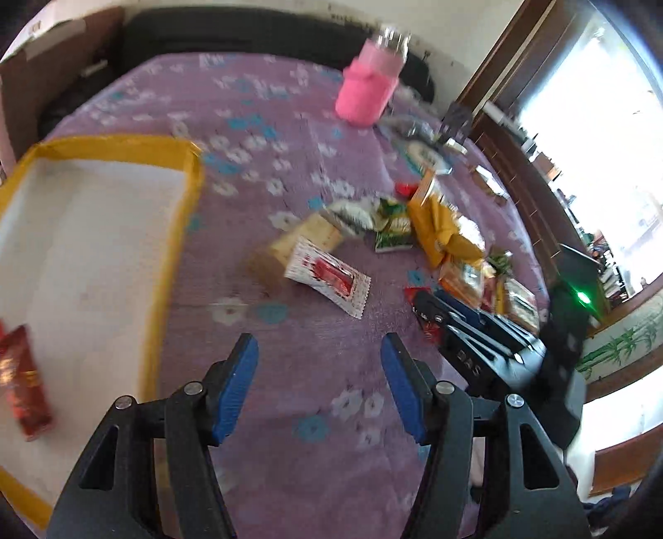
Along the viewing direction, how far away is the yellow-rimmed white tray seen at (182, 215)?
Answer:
163 mm
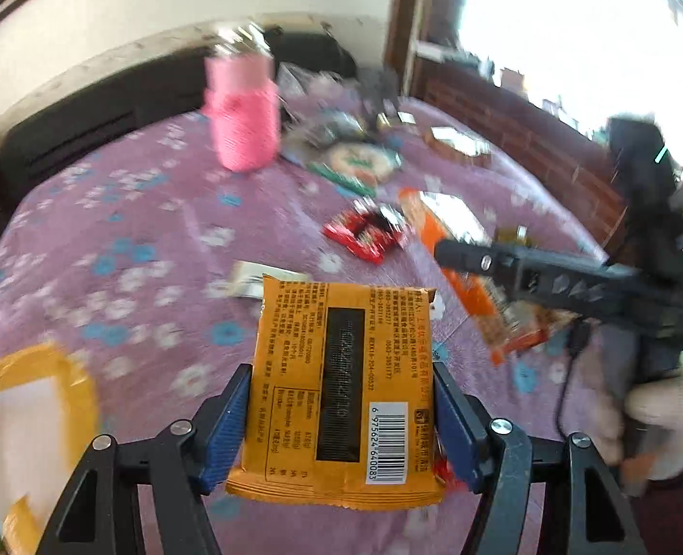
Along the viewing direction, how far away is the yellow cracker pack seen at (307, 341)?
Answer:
105 mm
